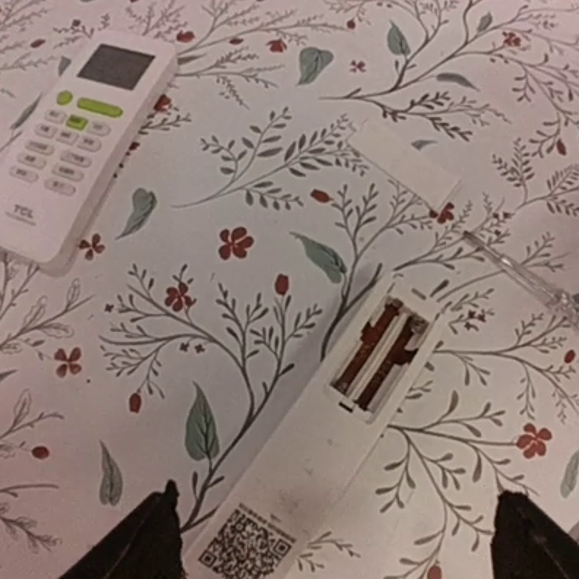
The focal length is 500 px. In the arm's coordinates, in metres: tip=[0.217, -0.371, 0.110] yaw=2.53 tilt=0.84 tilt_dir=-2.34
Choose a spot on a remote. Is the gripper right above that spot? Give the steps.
Remote: at (43, 195)
Spot straight below the gripper: (297, 492)
Error right in the image ≈ -0.121 m
Error up in the image ≈ 0.119 m
Image right, in the arm's axes = (cos(yaw), sin(yaw)) = (cos(2.53), sin(2.53)) = (-0.819, 0.574)
Image up, in the arm's axes = (-sin(yaw), cos(yaw)) = (-0.574, -0.819)
Move = error right * image right + error up * image up = -0.121 * (-0.819, 0.574) + 0.119 * (-0.574, -0.819) = (0.031, -0.167) m
Goal = tip + move = (0.217, -0.371) + (0.031, -0.167) = (0.248, -0.538) m
Length of the move = sqrt(0.031^2 + (-0.167)^2) = 0.170 m
Lined up (within 0.02 m)? 0.170 >= 0.02, so no
